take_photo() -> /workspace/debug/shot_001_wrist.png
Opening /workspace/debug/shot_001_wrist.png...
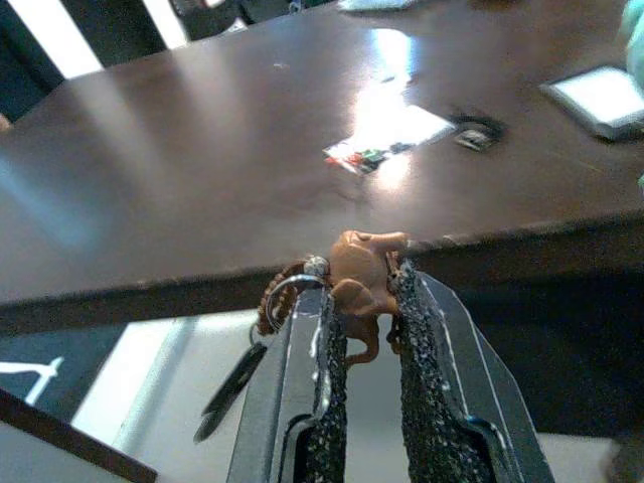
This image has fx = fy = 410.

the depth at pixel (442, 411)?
6.8 centimetres
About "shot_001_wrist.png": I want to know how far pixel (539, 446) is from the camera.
6.2 centimetres
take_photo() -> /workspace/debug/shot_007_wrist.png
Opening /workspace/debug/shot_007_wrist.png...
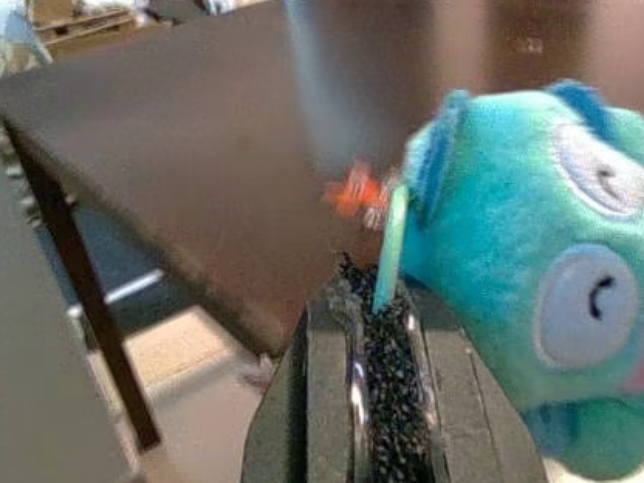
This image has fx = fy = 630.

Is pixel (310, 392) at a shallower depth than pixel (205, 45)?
yes
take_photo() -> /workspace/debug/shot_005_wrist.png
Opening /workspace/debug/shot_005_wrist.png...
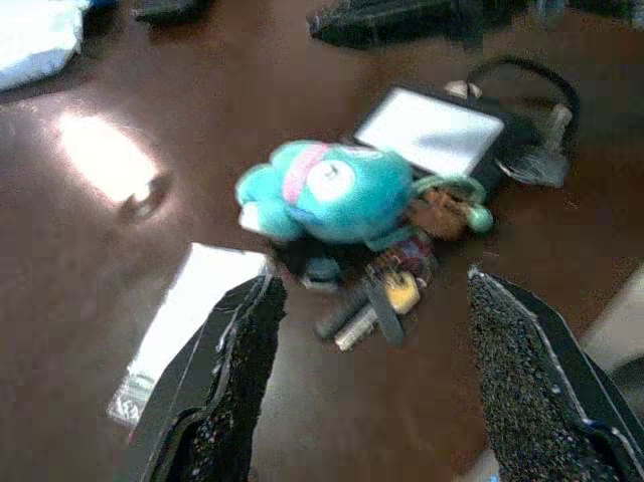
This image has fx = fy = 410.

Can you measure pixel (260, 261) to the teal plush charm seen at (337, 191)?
7.6 centimetres
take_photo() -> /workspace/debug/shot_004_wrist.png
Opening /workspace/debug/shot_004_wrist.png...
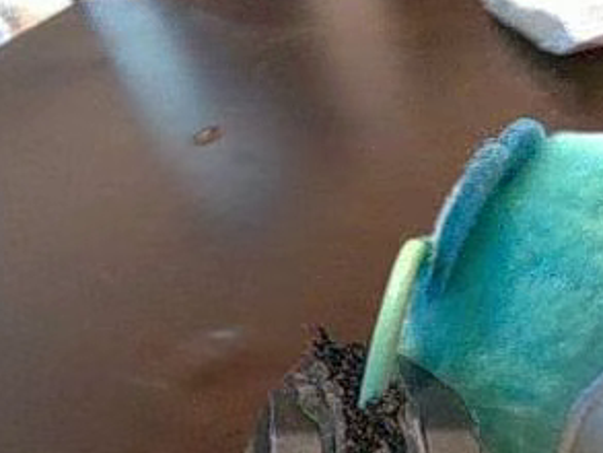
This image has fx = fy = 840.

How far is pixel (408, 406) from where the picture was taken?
9.8 centimetres
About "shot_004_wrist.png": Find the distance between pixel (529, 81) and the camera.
48.3 centimetres
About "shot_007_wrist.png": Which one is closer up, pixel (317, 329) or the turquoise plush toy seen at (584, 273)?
pixel (317, 329)
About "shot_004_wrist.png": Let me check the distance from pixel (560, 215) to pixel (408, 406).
3.5 centimetres
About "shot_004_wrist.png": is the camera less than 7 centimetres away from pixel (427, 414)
no
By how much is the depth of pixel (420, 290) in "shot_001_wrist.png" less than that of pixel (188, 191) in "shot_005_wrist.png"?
22.8 centimetres
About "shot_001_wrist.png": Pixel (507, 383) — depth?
7.2 centimetres
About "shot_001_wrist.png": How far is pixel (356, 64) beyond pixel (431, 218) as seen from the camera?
23.1 centimetres
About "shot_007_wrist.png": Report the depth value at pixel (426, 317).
9.8 centimetres
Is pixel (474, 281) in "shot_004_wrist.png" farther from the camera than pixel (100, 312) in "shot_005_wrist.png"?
no
